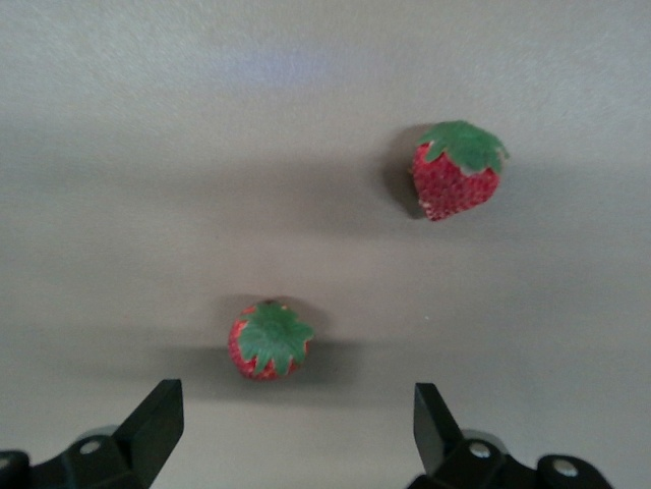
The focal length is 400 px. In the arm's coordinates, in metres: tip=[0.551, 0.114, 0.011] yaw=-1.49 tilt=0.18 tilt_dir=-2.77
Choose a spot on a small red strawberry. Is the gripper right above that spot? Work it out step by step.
Small red strawberry: at (460, 158)
Spot straight below the gripper: (302, 365)
Error right in the picture ~ 0.054 m
Error up in the picture ~ 0.094 m
Picture right, in the arm's axes = (cos(yaw), sin(yaw)) = (cos(-1.49), sin(-1.49)) = (0.081, -0.997)
Picture up, in the arm's axes = (-sin(yaw), cos(yaw)) = (0.997, 0.081)
Move = error right * picture right + error up * picture up = 0.054 * (0.081, -0.997) + 0.094 * (0.997, 0.081) = (0.098, -0.046) m
Target = tip + move = (0.551, 0.114) + (0.098, -0.046) = (0.649, 0.068) m
Length of the move = sqrt(0.098**2 + (-0.046)**2) = 0.108 m
Lined up (within 0.02 m)? 0.108 >= 0.02, so no
